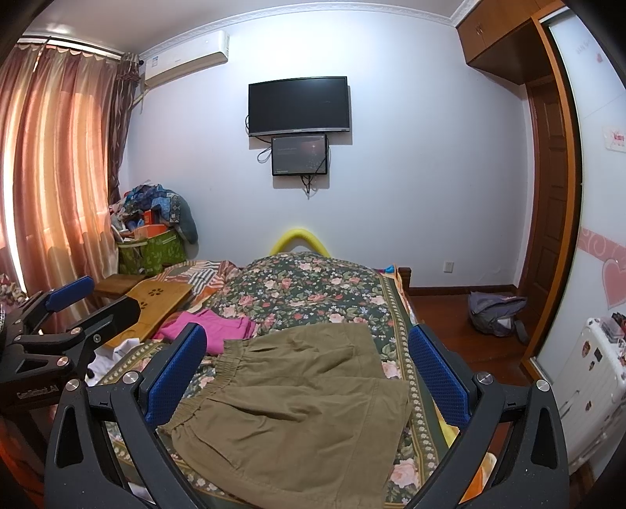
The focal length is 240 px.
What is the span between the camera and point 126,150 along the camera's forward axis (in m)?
1.737

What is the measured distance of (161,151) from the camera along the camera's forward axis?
1.727m

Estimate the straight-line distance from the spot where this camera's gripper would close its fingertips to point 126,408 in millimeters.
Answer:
99

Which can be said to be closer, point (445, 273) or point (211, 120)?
point (211, 120)

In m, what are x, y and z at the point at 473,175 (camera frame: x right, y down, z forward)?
(1.355, -0.682, 1.518)

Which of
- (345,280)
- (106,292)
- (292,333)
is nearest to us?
(292,333)

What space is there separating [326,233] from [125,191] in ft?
6.560

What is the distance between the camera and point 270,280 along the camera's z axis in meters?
0.956

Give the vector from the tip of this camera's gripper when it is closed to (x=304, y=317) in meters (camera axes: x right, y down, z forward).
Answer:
(-0.005, 0.123, 0.532)

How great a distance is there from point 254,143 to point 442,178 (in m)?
1.470

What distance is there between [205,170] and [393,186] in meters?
1.484

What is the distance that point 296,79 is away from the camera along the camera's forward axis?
4.569 feet

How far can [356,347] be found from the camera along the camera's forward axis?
52.9 centimetres

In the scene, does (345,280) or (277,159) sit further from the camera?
(277,159)

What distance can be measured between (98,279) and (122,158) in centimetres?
121.1

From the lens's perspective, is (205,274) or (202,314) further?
(205,274)

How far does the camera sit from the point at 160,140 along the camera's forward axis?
1698 millimetres

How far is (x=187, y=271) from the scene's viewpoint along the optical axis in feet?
4.155

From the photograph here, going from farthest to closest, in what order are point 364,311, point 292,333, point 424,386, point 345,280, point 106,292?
point 106,292 → point 345,280 → point 364,311 → point 292,333 → point 424,386

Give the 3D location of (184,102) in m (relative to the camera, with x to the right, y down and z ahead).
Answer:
(-1.053, -1.360, 1.573)

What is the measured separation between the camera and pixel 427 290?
1.863 metres

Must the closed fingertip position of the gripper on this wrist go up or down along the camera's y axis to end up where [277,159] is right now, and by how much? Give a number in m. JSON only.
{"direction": "up", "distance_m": 0.751}

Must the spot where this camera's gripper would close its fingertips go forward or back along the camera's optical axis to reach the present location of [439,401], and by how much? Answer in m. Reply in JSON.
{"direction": "back", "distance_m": 0.053}

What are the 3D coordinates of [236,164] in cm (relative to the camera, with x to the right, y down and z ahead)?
(-54.0, -73.9, 172.4)

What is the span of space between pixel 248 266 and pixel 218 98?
4.782ft

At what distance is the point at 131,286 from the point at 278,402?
124.7 cm

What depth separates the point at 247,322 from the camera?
67.0 centimetres
